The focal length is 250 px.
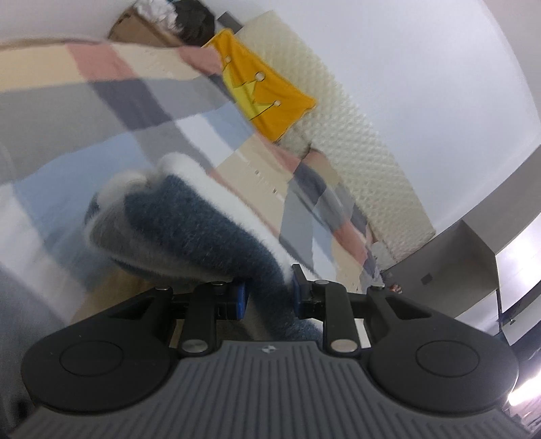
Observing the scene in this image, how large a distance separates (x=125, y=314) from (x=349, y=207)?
143.3cm

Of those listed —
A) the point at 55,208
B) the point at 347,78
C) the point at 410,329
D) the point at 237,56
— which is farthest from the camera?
the point at 347,78

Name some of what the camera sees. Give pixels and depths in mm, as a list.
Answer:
- cream quilted headboard (365, 142): 1392 mm

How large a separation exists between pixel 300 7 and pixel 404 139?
3.503 ft

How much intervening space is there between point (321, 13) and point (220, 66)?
2.543 ft

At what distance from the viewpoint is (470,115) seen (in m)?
1.25

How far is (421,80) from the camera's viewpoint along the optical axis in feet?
4.09

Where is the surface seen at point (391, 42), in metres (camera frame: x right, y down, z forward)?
(0.734, -1.065, 1.181)

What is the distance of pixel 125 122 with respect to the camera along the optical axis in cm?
42.7

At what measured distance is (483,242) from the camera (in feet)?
4.07

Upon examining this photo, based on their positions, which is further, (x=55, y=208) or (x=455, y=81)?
(x=455, y=81)

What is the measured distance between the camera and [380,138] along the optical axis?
1.38 metres

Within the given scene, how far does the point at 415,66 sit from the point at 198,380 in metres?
1.77

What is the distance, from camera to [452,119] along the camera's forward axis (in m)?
1.30

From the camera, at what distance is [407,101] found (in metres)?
1.32

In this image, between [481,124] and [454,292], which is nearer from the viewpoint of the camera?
[481,124]

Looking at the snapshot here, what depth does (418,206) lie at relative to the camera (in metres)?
1.51

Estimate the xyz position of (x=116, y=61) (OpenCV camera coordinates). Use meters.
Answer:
(-0.419, -0.409, 0.495)
